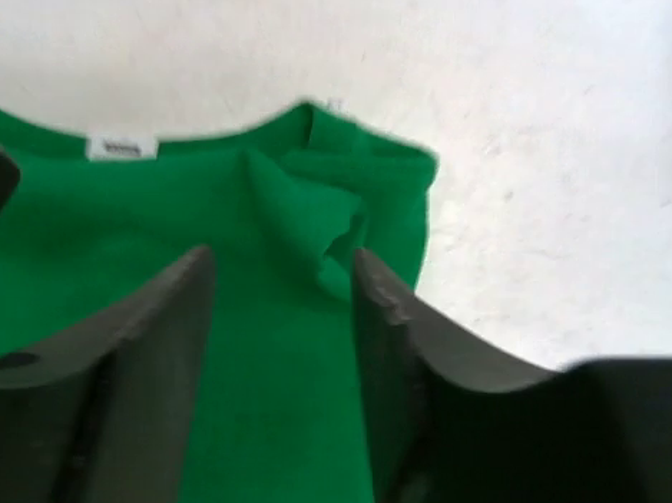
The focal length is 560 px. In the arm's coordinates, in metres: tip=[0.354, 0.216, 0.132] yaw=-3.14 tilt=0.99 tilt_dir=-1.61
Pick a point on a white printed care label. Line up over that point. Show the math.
White printed care label: pixel (105, 148)
Spot straight below the gripper: (276, 260)
Gap right in the image ≈ -0.080 m
Gap up in the image ≈ 0.050 m
Image right, in the arm's axes = (cos(yaw), sin(yaw)) = (cos(-3.14), sin(-3.14)) = (-1.000, -0.002)
Image up, in the arm's axes = (-sin(yaw), cos(yaw)) = (0.002, -1.000)
Move = gap right * image right + gap up * image up = -0.080 * (-1.000, -0.002) + 0.050 * (0.002, -1.000) = (0.080, -0.050) m
Target = tip + move = (0.354, 0.216) + (0.080, -0.050) = (0.434, 0.166) m
Length of the move = sqrt(0.080^2 + (-0.050)^2) = 0.094 m
Lined up before the move (within 0.02 m)? 0.094 >= 0.02, so no
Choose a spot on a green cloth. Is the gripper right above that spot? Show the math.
Green cloth: pixel (301, 188)
Spot straight below the gripper: (276, 260)
Gap right in the image ≈ 0.010 m
Gap up in the image ≈ 0.029 m
Image right, in the arm's axes = (cos(yaw), sin(yaw)) = (cos(-3.14), sin(-3.14)) = (-1.000, -0.002)
Image up, in the arm's axes = (-sin(yaw), cos(yaw)) = (0.002, -1.000)
Move = gap right * image right + gap up * image up = 0.010 * (-1.000, -0.002) + 0.029 * (0.002, -1.000) = (-0.010, -0.029) m
Target = tip + move = (0.354, 0.216) + (-0.010, -0.029) = (0.344, 0.187) m
Length of the move = sqrt((-0.010)^2 + (-0.029)^2) = 0.031 m
Lined up (within 0.02 m)? 0.031 >= 0.02, so no
